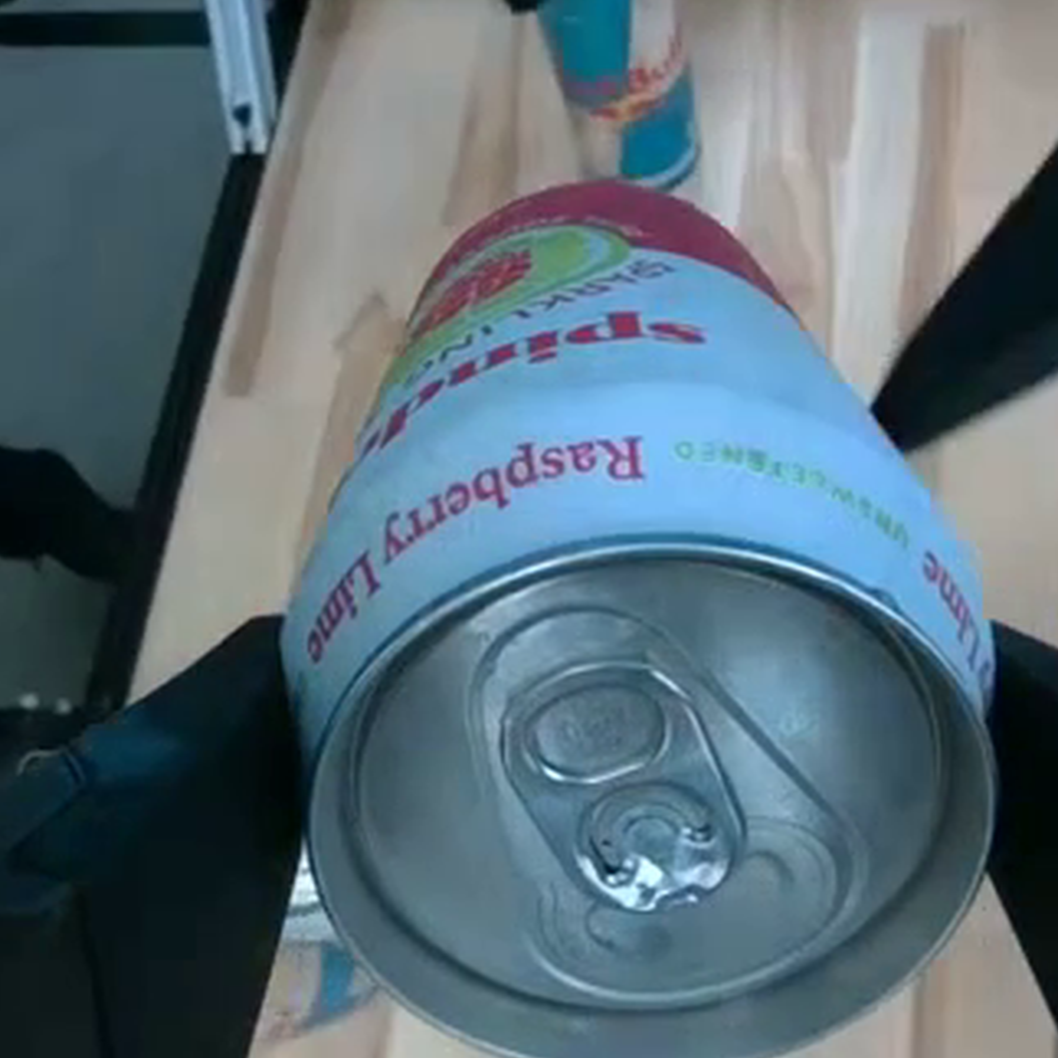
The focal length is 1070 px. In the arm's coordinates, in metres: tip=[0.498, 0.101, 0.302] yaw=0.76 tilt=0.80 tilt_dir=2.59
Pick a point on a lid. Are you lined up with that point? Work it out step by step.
Lid: at (653, 797)
Going straight down, the gripper lands at: (660, 679)
Error right in the picture ≈ 0.001 m
Error up in the picture ≈ -0.013 m
Picture right, in the arm's axes = (cos(yaw), sin(yaw)) = (cos(0.76), sin(0.76)) = (0.725, 0.689)
Picture up, in the arm's axes = (-sin(yaw), cos(yaw)) = (-0.689, 0.725)
Move = error right × picture right + error up × picture up = 0.001 × (0.725, 0.689) + (-0.013) × (-0.689, 0.725) = (0.010, -0.009) m
Target = tip + move = (0.498, 0.101) + (0.010, -0.009) = (0.508, 0.092) m
Length of the move = √(0.010² + (-0.009)²) = 0.013 m
Lined up (within 0.02 m)? 0.013 < 0.02, so yes
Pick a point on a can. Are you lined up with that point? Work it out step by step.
Can: at (640, 637)
Going straight down, the gripper lands at: (660, 679)
Error right in the picture ≈ 0.002 m
Error up in the picture ≈ -0.002 m
Picture right, in the arm's axes = (cos(yaw), sin(yaw)) = (cos(0.76), sin(0.76)) = (0.725, 0.689)
Picture up, in the arm's axes = (-sin(yaw), cos(yaw)) = (-0.689, 0.725)
Move = error right × picture right + error up × picture up = 0.002 × (0.725, 0.689) + (-0.002) × (-0.689, 0.725) = (0.003, 0.000) m
Target = tip + move = (0.498, 0.101) + (0.003, 0.000) = (0.501, 0.101) m
Length of the move = √(0.003² + 0.000²) = 0.003 m
Lined up (within 0.02 m)? 0.003 < 0.02, so yes
